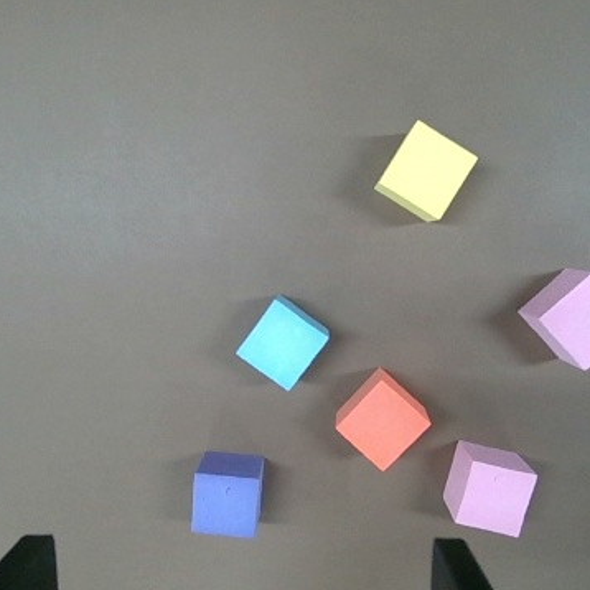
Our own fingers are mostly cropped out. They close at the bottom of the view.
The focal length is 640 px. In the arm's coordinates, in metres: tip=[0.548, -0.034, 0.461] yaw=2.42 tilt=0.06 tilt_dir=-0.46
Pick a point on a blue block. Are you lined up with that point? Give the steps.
Blue block: at (287, 338)
Spot straight below the gripper: (299, 355)
Gap right in the picture ~ -0.011 m
Gap up in the picture ~ 0.016 m
Picture right, in the arm's axes = (cos(yaw), sin(yaw)) = (cos(2.42), sin(2.42)) = (-0.751, 0.661)
Picture up, in the arm's axes = (-sin(yaw), cos(yaw)) = (-0.661, -0.751)
Move = gap right * picture right + gap up * picture up = -0.011 * (-0.751, 0.661) + 0.016 * (-0.661, -0.751) = (-0.002, -0.019) m
Target = tip + move = (0.548, -0.034) + (-0.002, -0.019) = (0.546, -0.053) m
Distance to move = sqrt((-0.002)**2 + (-0.019)**2) = 0.019 m
Lined up (within 0.02 m)? 0.019 < 0.02, so yes
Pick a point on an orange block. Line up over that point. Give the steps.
Orange block: at (383, 421)
Spot straight below the gripper: (299, 355)
Gap right in the picture ~ 0.073 m
Gap up in the picture ~ -0.060 m
Picture right, in the arm's axes = (cos(yaw), sin(yaw)) = (cos(2.42), sin(2.42)) = (-0.751, 0.661)
Picture up, in the arm's axes = (-sin(yaw), cos(yaw)) = (-0.661, -0.751)
Move = gap right * picture right + gap up * picture up = 0.073 * (-0.751, 0.661) + (-0.060) * (-0.661, -0.751) = (-0.015, 0.093) m
Target = tip + move = (0.548, -0.034) + (-0.015, 0.093) = (0.533, 0.059) m
Distance to move = sqrt((-0.015)**2 + 0.093**2) = 0.094 m
Lined up to begin with (within 0.02 m)? 0.094 >= 0.02, so no
